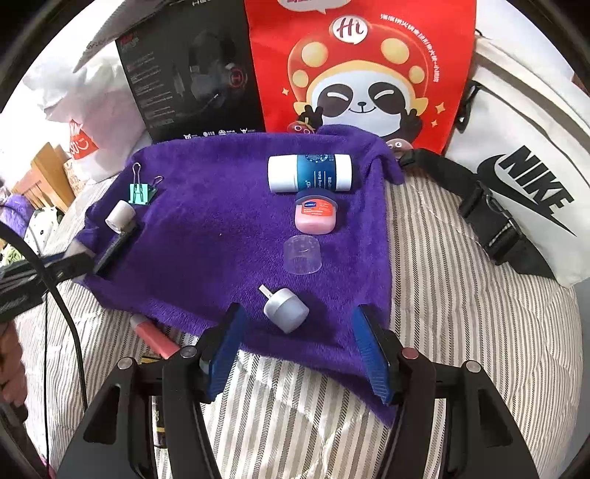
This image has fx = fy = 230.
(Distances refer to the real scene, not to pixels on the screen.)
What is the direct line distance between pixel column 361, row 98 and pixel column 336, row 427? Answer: Estimated: 287 mm.
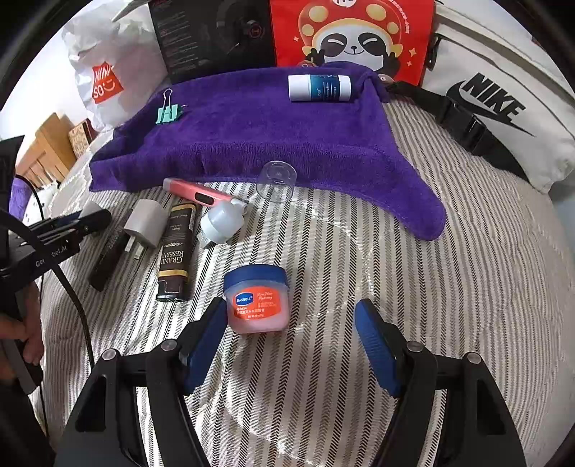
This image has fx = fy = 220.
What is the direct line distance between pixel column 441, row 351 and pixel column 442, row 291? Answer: Estimated: 40 mm.
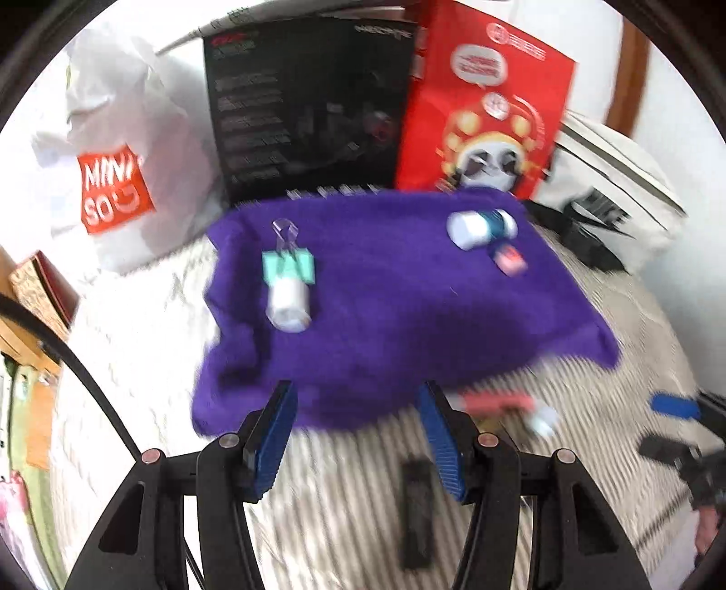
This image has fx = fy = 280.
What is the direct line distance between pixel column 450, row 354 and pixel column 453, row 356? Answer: Estimated: 3 mm.
